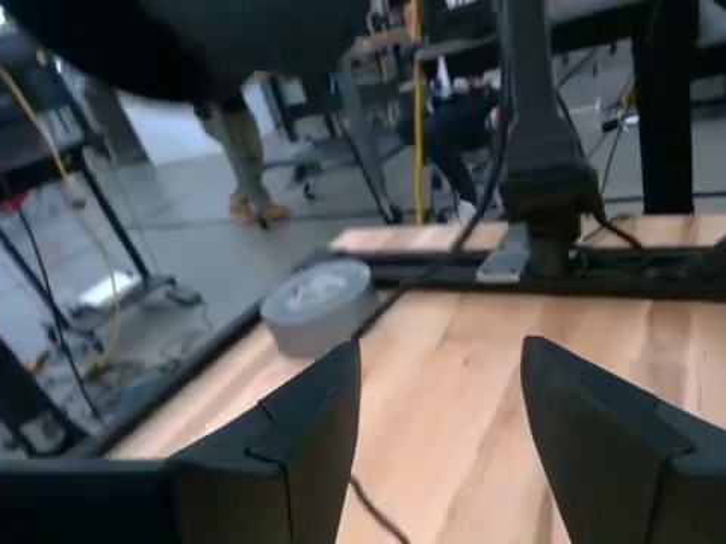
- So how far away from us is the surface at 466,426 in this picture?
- Approx. 387 millimeters
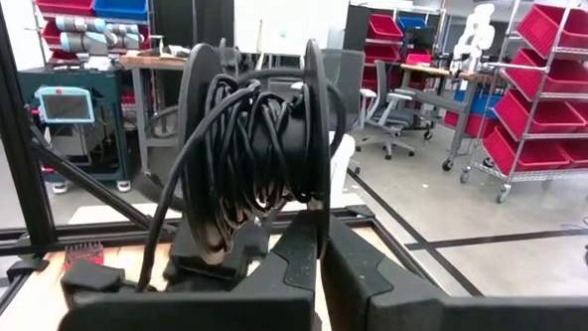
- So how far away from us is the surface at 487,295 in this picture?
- Approx. 1688 millimeters
